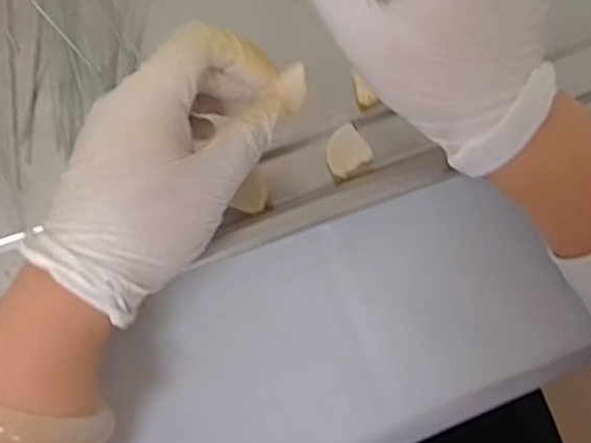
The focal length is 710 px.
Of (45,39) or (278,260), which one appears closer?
(278,260)

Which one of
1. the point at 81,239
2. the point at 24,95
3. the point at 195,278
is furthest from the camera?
the point at 24,95

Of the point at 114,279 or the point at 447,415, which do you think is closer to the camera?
the point at 114,279

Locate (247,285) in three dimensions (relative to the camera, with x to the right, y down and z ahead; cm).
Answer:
(-2.5, 3.4, 37.2)

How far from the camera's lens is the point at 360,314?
37.6cm

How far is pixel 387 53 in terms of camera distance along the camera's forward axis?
0.288 metres

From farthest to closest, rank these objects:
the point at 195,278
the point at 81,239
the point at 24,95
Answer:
the point at 24,95
the point at 195,278
the point at 81,239

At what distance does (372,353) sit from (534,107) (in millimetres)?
155

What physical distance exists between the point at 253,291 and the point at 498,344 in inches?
5.22

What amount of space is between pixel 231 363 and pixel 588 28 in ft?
0.948

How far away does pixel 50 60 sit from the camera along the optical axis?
42.4 cm

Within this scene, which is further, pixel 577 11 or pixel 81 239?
pixel 577 11

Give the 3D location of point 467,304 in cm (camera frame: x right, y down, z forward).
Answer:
(9.1, 4.4, 37.4)

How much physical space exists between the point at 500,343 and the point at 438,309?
37mm

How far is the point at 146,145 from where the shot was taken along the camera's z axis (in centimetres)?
28.7

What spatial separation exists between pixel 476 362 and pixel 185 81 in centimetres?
20.9

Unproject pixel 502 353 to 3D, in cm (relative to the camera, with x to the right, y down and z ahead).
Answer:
(10.9, 7.0, 37.2)

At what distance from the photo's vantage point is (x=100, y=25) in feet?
1.408

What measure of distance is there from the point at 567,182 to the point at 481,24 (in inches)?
3.09

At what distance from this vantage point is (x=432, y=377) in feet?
1.227

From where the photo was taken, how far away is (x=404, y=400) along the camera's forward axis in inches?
14.68

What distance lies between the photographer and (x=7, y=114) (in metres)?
0.417

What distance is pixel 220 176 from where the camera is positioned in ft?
1.005
